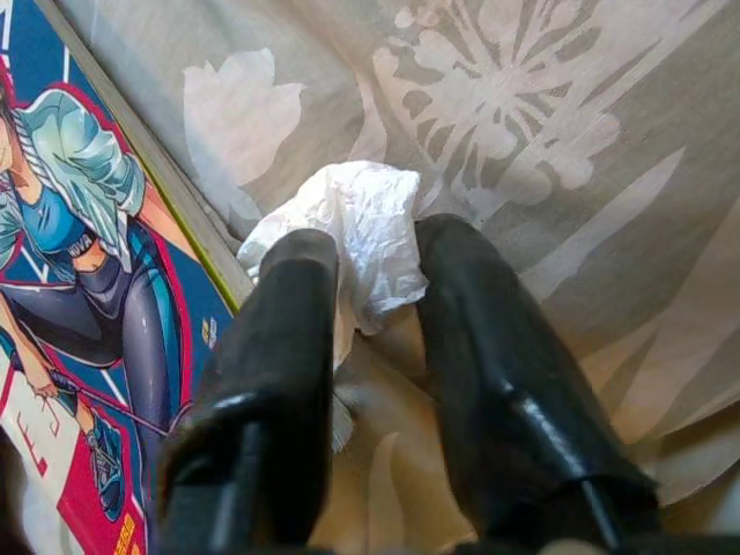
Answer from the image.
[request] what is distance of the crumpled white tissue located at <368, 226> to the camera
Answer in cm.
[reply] I'd estimate 9.3 cm.
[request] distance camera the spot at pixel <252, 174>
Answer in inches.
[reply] 4.8 in, roughly.
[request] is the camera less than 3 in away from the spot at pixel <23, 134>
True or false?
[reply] False.
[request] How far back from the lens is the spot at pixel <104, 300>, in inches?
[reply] Around 5.5 in.
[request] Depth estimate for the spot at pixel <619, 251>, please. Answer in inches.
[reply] 3.6 in or so.
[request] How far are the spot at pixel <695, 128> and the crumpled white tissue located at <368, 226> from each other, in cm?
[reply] Roughly 6.0 cm.
